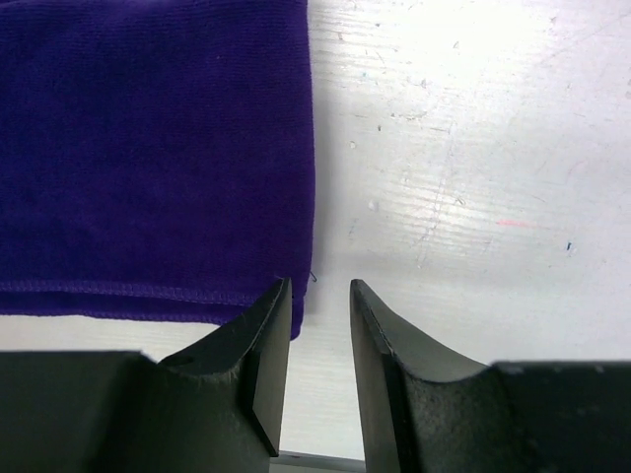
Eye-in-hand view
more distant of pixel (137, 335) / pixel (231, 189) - Pixel (137, 335).
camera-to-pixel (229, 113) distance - 16 cm.
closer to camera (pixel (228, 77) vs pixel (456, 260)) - Pixel (228, 77).
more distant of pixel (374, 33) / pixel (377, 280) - Pixel (377, 280).
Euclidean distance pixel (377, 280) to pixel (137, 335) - 14 cm.
